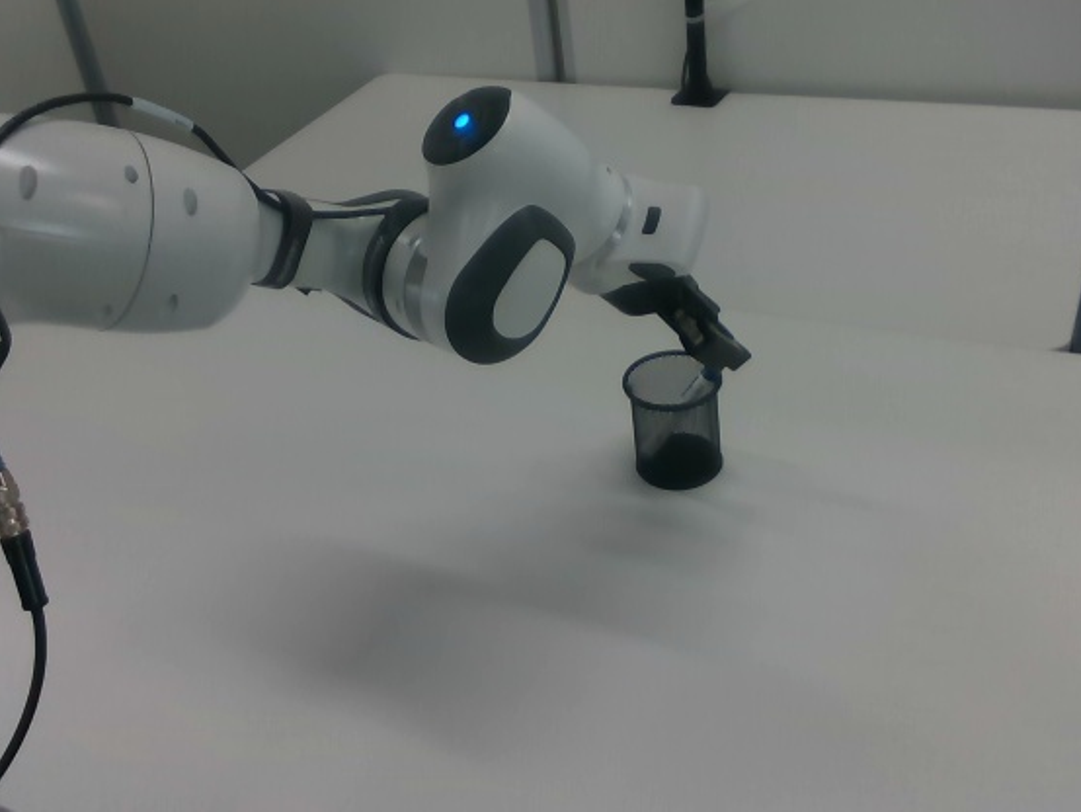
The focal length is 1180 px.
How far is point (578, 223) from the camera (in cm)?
81.9
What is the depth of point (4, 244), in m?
0.570
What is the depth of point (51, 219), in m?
0.578
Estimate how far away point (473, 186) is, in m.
0.765
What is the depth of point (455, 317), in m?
0.775
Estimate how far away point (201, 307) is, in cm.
64.2
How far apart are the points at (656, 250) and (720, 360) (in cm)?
15.8
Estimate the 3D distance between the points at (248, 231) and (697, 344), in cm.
39.1
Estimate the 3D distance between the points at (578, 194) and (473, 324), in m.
0.117
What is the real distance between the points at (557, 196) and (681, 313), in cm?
18.3
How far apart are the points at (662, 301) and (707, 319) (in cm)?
6.7
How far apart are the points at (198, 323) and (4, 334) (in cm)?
11.4
